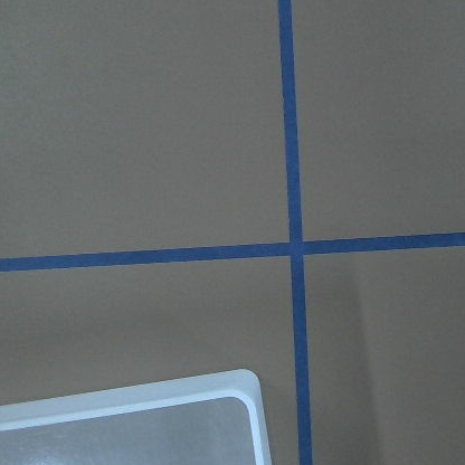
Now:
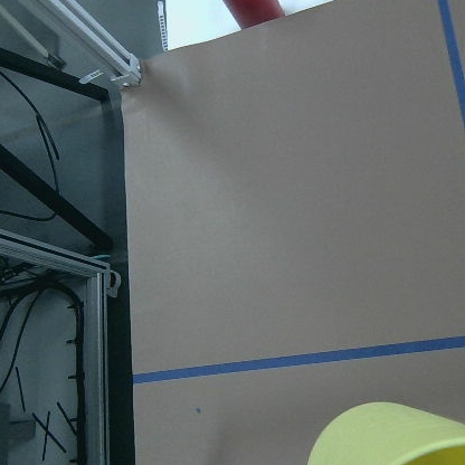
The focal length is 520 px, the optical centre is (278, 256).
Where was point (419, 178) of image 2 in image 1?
[207, 36]
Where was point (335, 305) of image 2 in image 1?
[86, 195]
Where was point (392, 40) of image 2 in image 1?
out of view
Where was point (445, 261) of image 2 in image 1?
[227, 150]
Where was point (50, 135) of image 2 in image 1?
out of view
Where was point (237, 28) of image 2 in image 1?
out of view
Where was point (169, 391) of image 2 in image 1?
out of view
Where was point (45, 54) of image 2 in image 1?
out of view
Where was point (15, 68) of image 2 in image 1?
out of view
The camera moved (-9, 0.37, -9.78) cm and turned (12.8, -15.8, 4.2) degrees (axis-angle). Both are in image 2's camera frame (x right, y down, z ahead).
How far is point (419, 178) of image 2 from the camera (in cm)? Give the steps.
Same point in image 1: (207, 36)
Lens distortion: small
Without the rotation = (207, 36) rotated by (-12.8, 15.8, -4.2) degrees = (341, 164)
Disparity in x = 341 - 419 = -78 px
Pixels from centre = 341 - 278 = 63 px
Depth = (focal length * move right - pixels from centre * move ahead) / disparity = (520 * (-9) - 63 * (-9.78)) / (-78) = (-4680 - (-616.14)) / (-78) = -4063.86 / (-78) = 52.1 cm
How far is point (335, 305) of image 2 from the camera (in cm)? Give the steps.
Same point in image 1: (86, 195)
Lens distortion: small
Without the rotation = (86, 195) rotated by (-12.8, 15.8, -4.2) degrees = (238, 321)
Disparity in x = 238 - 335 = -97 px
Pixels from centre = 238 - 278 = -40 px
Depth = (focal length * move right - pixels from centre * move ahead) / disparity = (520 * (-9) - (-40) * (-9.78)) / (-97) = (-4680 - 391.2) / (-97) = -5071.2 / (-97) = 52.3 cm
